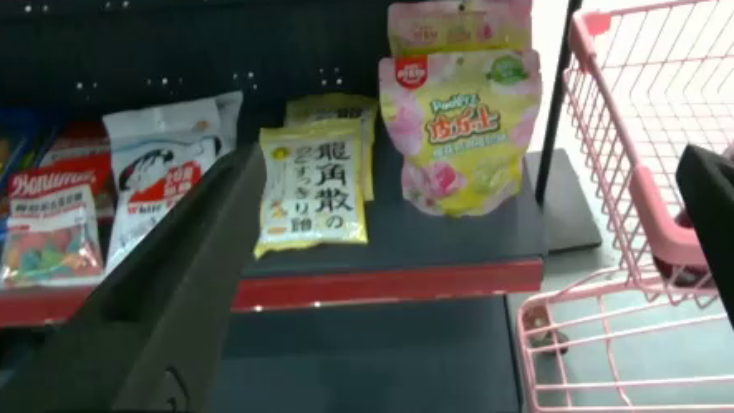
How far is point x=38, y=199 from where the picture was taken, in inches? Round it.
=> 27 in.
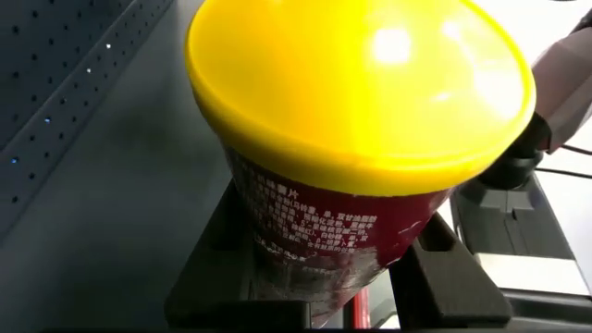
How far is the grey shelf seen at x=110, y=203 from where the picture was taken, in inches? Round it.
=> 10 in.
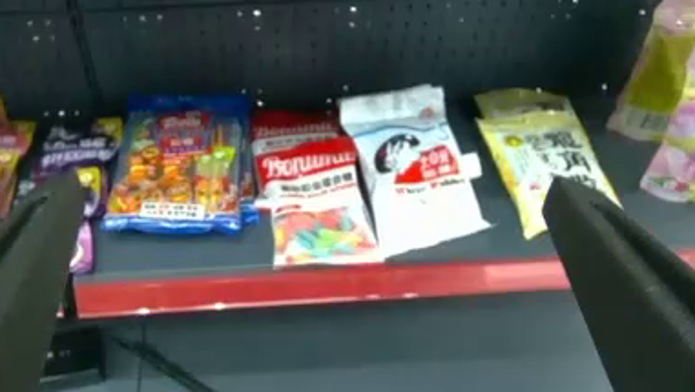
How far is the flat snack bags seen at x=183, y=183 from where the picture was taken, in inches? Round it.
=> 27 in.
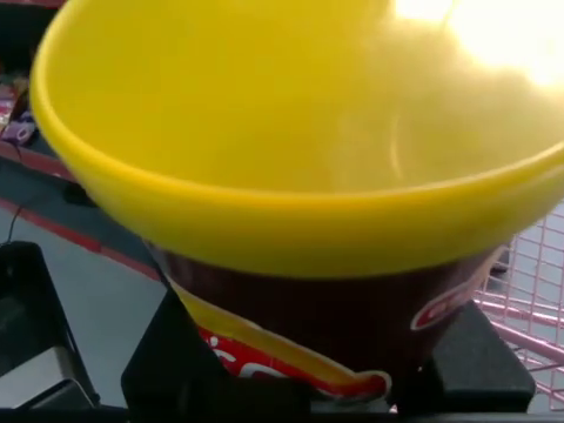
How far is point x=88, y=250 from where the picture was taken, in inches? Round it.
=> 50 in.
